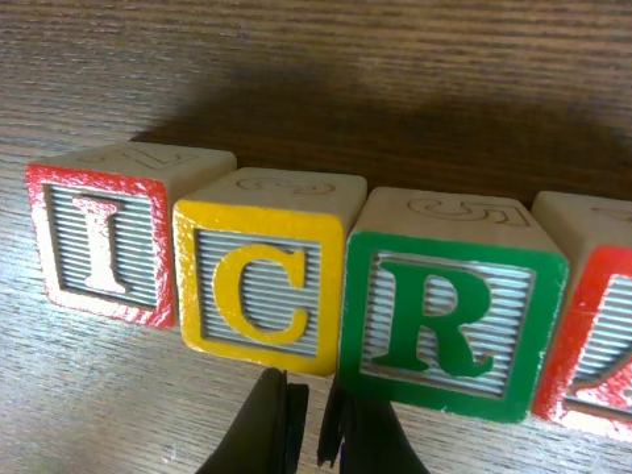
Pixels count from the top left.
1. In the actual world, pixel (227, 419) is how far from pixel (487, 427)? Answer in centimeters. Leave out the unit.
7.2
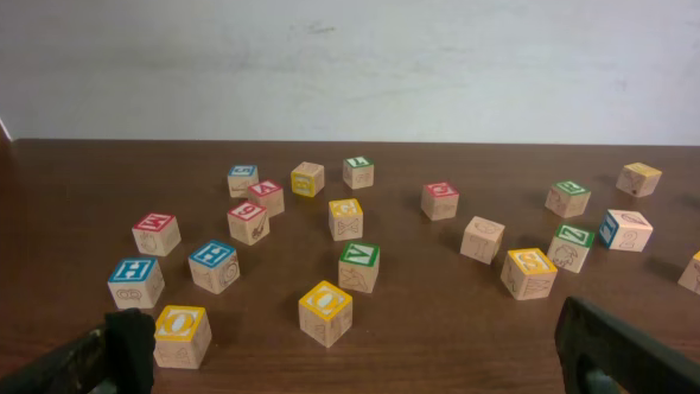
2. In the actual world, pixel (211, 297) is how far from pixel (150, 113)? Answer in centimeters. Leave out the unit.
40.5
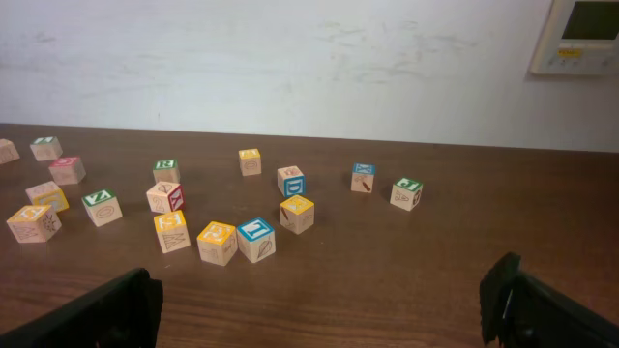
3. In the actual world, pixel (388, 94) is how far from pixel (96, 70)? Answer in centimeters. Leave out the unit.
57.1
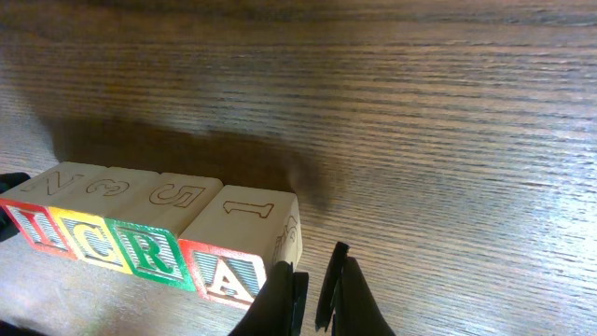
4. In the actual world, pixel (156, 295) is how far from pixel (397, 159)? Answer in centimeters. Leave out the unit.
17.8
